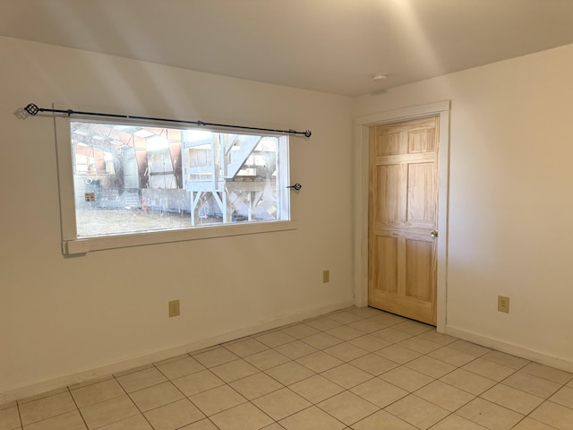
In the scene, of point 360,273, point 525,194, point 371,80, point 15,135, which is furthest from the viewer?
point 360,273

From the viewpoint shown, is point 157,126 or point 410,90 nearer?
point 157,126

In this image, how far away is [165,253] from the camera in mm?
2932

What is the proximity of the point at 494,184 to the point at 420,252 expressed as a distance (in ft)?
3.02

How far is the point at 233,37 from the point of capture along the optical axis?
2332 millimetres

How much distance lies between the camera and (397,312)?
12.6ft

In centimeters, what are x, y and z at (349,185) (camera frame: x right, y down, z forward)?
(66, -30, 408)

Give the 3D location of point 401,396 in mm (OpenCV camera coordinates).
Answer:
(702, 1106, 2379)

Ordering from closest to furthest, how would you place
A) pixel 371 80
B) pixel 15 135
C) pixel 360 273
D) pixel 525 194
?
pixel 15 135 → pixel 525 194 → pixel 371 80 → pixel 360 273

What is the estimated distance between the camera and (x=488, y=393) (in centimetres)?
240

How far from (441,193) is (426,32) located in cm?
141

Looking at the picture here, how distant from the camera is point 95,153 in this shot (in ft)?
8.84

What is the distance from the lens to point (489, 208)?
3.01 m

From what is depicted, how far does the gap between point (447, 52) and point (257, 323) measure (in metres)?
2.60

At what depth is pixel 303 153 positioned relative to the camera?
3.70m

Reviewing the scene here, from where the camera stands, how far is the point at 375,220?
13.1ft

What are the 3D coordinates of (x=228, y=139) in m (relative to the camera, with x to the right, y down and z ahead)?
(-0.49, -0.64, 3.32)

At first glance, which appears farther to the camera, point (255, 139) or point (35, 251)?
point (255, 139)

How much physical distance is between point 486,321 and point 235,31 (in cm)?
280

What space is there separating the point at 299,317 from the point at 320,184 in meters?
1.30

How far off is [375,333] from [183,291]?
167 cm

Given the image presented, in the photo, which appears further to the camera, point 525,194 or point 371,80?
point 371,80

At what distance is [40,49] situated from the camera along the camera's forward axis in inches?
94.4
